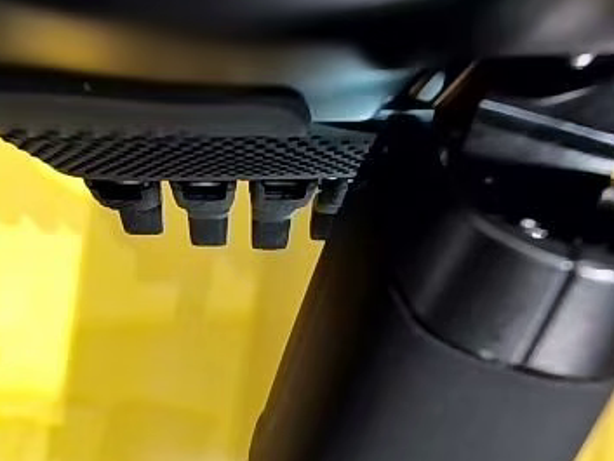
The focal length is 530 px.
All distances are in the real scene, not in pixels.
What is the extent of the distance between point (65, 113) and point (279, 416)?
4.5cm

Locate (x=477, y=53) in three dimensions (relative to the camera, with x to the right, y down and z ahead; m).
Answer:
(0.015, -0.015, 0.051)

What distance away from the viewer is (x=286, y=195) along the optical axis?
12.0cm

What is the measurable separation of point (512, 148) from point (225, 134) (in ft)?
0.113

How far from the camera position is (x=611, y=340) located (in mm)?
50

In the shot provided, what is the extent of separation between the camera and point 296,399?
62 mm

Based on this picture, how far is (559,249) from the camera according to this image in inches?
1.85

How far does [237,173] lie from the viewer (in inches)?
3.82

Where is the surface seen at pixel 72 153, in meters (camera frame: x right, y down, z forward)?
(-0.039, -0.013, 0.087)

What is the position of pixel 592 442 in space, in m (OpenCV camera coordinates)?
(0.053, 0.040, 0.103)

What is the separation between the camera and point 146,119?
0.202 feet

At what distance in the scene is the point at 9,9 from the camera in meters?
0.046

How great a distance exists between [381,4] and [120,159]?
56 millimetres

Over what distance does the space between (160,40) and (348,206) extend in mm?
27

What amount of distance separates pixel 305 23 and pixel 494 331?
0.103 feet

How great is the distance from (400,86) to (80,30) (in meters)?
0.032

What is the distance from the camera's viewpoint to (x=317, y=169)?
9.3cm

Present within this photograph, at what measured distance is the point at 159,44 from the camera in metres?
0.050
